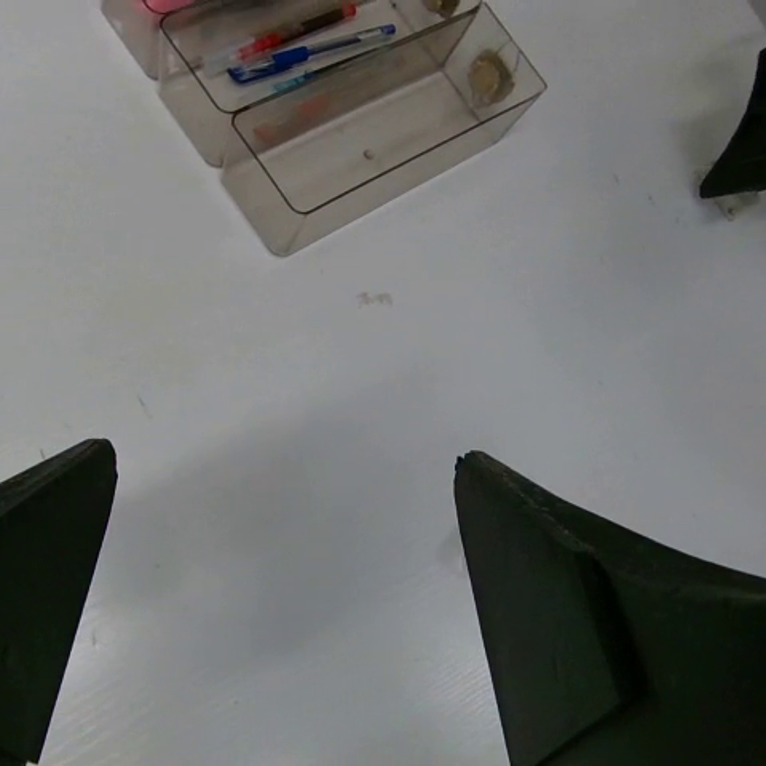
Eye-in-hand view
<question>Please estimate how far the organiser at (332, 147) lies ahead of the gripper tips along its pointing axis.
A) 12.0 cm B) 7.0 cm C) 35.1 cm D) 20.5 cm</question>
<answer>C) 35.1 cm</answer>
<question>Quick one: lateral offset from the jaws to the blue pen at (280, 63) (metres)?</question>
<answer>left: 0.017 m</answer>
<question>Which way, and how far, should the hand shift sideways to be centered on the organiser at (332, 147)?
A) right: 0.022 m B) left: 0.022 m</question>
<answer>A) right: 0.022 m</answer>
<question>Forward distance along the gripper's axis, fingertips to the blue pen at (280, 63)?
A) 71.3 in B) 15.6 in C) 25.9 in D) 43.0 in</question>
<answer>B) 15.6 in</answer>
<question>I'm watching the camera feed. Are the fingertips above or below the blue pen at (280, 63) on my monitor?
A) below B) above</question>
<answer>A) below</answer>
